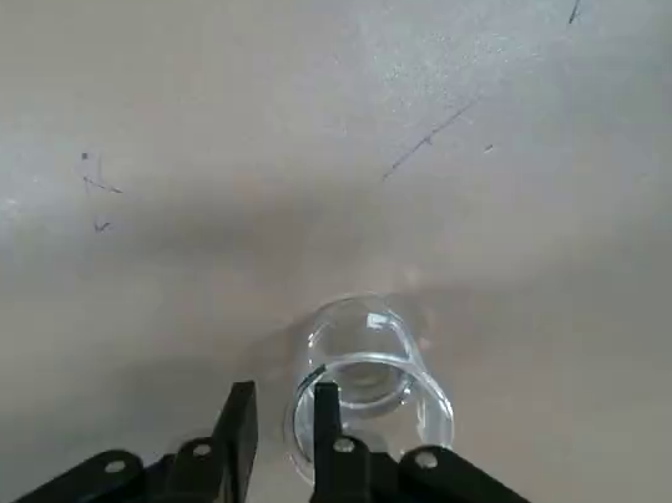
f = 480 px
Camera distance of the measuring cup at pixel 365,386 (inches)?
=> 8.0 in.
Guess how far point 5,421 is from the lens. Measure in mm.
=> 205 mm.
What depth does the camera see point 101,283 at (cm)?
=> 19.3 cm.
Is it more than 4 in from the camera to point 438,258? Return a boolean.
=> True
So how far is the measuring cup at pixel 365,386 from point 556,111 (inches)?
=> 5.2 in.
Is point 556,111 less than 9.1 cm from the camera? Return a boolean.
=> False
